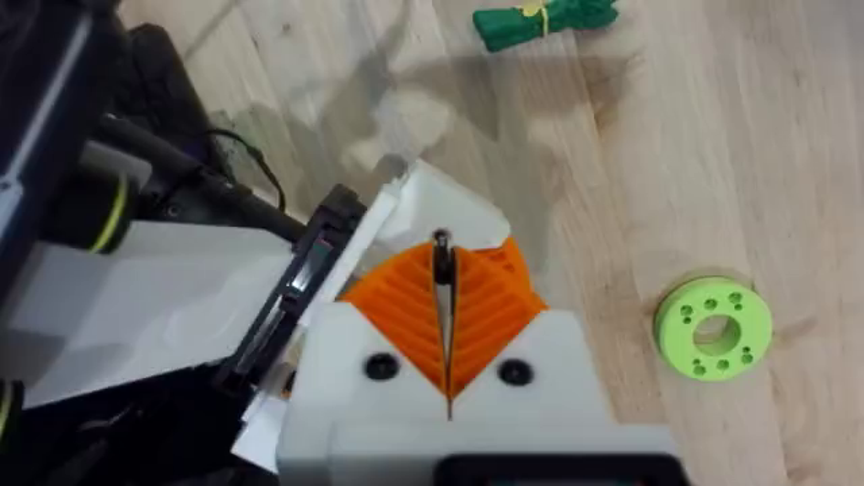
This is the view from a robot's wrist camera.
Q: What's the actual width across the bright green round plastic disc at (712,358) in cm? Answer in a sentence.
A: I'd say 9.1 cm.
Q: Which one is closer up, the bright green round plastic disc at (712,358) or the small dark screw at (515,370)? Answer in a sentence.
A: The closer one is the small dark screw.
